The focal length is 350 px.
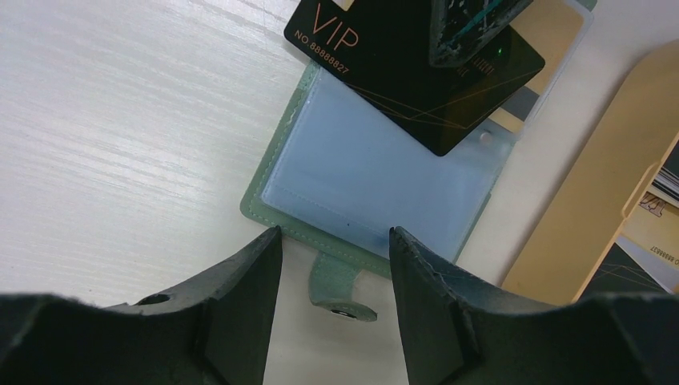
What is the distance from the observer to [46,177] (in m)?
0.133

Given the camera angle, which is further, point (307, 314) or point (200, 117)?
point (307, 314)

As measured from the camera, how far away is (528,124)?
0.157m

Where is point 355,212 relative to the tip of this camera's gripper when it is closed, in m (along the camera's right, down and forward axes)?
(0.009, -0.008, 0.004)

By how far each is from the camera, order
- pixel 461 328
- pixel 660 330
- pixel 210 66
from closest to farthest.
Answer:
pixel 660 330
pixel 461 328
pixel 210 66

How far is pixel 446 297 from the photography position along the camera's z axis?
0.245 feet

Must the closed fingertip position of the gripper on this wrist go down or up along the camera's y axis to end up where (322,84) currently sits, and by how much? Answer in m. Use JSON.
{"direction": "up", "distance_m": 0.061}

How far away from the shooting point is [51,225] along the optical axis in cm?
13.6

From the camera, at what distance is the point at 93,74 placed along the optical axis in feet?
0.428

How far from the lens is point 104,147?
135 millimetres

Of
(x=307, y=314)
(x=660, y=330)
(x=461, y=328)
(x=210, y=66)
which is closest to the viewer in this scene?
(x=660, y=330)

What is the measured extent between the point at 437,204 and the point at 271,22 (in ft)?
0.351

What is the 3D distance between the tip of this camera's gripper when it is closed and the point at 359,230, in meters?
0.012

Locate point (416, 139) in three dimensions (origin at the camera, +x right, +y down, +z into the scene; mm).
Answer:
(34, -23, 151)

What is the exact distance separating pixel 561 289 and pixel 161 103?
180 mm

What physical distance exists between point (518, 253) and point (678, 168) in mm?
80

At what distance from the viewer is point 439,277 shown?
0.090m

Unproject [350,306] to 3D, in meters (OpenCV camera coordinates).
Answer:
(0.006, 0.053, 0.163)

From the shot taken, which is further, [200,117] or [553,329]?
[200,117]

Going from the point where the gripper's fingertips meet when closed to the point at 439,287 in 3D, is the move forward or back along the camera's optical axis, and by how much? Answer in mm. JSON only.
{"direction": "back", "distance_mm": 67}

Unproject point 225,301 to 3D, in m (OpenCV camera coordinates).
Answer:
(-0.025, 0.024, 0.077)

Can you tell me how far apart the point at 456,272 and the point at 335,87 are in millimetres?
86

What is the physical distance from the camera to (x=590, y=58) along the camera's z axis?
168 mm

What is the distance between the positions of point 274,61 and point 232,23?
21mm

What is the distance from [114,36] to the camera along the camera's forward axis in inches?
5.10

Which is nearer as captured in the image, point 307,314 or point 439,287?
point 439,287

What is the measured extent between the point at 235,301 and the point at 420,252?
5.8 centimetres
